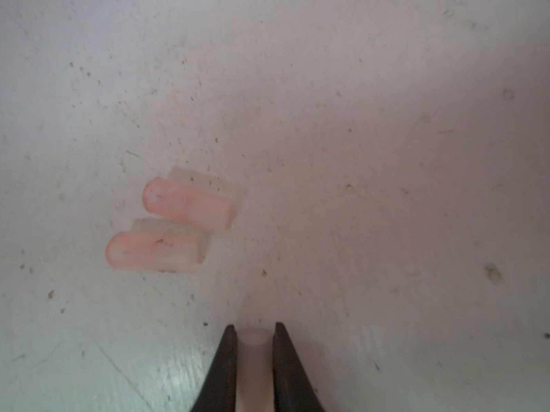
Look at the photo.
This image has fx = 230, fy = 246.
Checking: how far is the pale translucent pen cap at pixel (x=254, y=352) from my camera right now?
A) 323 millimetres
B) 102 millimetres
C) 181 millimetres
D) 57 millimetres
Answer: B
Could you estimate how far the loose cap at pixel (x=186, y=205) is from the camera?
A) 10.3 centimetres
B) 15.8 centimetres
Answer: A
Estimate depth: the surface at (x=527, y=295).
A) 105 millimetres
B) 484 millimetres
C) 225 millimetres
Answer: A
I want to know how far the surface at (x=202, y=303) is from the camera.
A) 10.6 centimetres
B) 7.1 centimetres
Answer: A
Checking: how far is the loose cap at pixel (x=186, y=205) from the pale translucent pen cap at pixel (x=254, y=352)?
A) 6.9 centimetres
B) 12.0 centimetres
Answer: A
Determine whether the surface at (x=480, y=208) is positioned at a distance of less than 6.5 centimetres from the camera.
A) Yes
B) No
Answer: B
